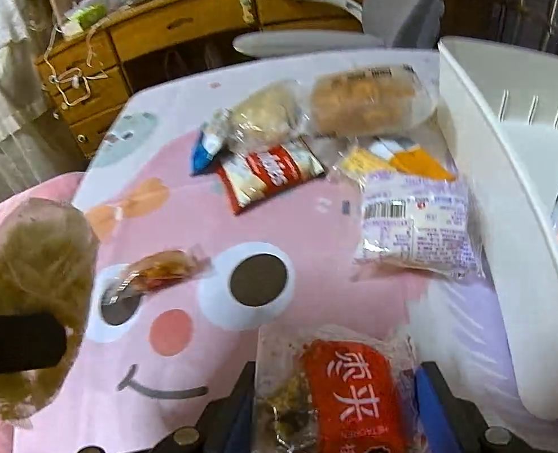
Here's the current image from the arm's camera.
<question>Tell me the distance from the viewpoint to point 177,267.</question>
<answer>Estimated at 24.0 cm.</answer>
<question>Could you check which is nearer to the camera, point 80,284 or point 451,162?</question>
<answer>That would be point 80,284.</answer>
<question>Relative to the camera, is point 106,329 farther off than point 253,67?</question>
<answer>no</answer>
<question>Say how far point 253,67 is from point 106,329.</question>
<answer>Roughly 39.7 cm in a straight line.</answer>
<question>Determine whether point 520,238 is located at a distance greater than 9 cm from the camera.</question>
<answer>yes</answer>
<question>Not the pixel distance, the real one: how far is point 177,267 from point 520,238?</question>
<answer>About 21.9 cm, straight-line.</answer>
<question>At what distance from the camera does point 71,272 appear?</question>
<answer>Around 10.5 cm.</answer>
